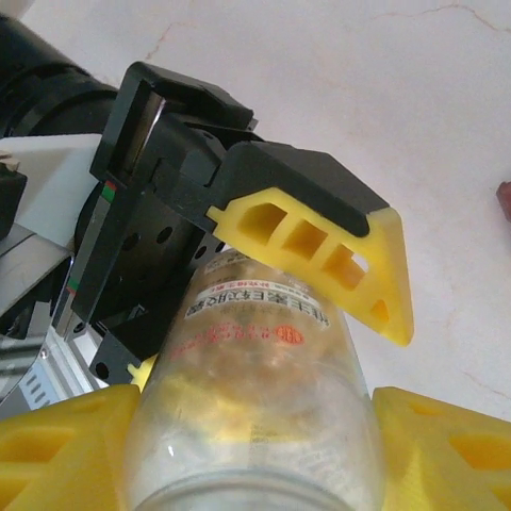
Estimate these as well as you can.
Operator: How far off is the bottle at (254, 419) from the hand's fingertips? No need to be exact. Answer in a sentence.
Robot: The Euclidean distance from the gripper fingertips to the bottle at (254, 419) is 3 centimeters.
